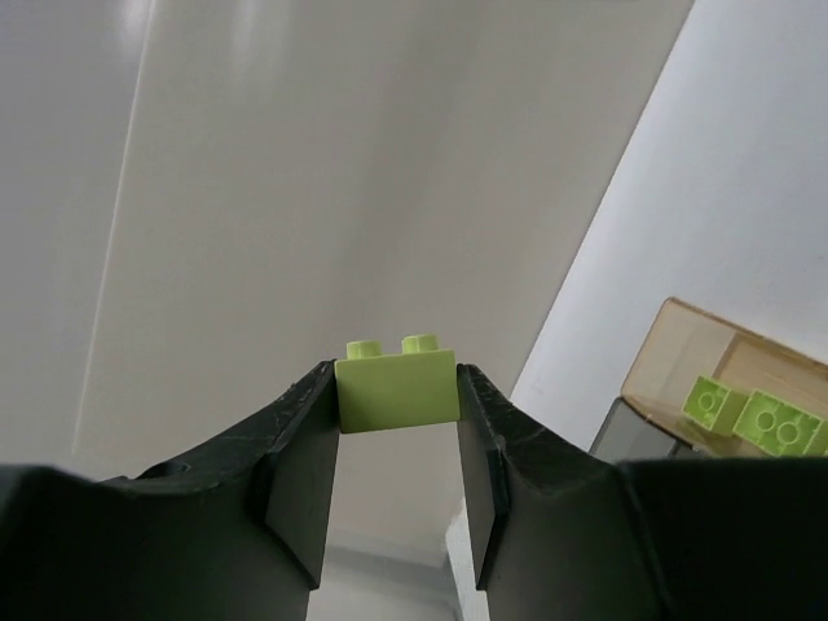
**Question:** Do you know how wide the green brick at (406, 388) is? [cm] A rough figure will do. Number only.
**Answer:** 2

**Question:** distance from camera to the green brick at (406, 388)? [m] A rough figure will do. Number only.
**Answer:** 0.13

